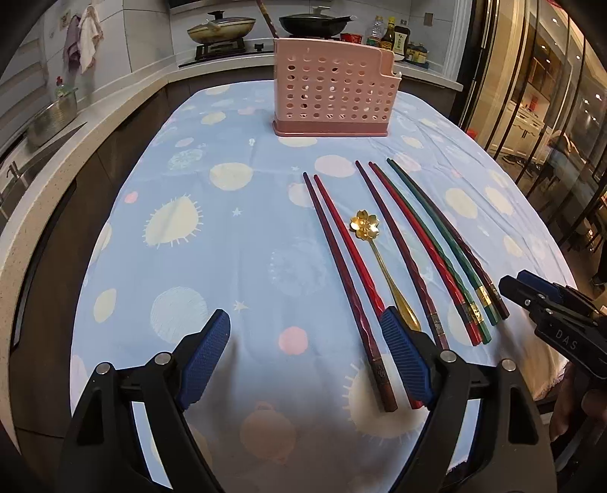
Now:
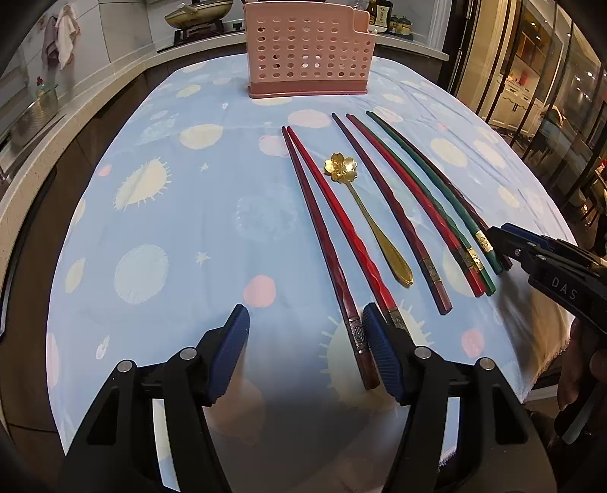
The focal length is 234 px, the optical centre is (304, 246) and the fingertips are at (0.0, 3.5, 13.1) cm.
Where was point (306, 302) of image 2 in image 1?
[334, 349]
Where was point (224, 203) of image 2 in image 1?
[258, 254]
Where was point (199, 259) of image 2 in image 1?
[237, 307]
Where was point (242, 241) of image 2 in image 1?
[277, 293]
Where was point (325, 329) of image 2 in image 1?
[348, 374]
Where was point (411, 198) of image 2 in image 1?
[425, 256]
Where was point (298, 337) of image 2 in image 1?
[325, 379]
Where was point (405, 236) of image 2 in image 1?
[417, 293]
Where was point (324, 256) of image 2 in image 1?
[351, 307]
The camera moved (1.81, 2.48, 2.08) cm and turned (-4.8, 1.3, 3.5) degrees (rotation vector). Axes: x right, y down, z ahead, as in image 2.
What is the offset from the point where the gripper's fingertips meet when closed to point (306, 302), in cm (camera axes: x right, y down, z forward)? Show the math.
Same point in image 1: (334, 349)
Lens distortion: too large to triangulate
Estimated depth: about 12.7 cm
Right of the camera = (x - centre x) * depth / focal length = (306 - 304) * 12.7 / 234 = 0.1 cm
Down from the camera = (y - centre y) * depth / focal length = (302 - 246) * 12.7 / 234 = 3.0 cm
From the fingertips = (right, down, depth) - fingertips = (0.1, 3.0, 12.7) - (0.0, 3.5, 13.1) = (0.1, -0.5, -0.4) cm
Between the fingers? yes
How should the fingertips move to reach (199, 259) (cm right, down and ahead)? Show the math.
Same point in image 1: (237, 307)
Lens distortion: too large to triangulate
Estimated depth: about 13.8 cm
Right of the camera: about -6.7 cm
Down from the camera: about 0.8 cm
From the fingertips = (right, down, depth) - fingertips = (-6.7, 0.8, 13.8) - (0.0, 3.5, 13.1) = (-6.7, -2.7, 0.7) cm
Between the fingers? no
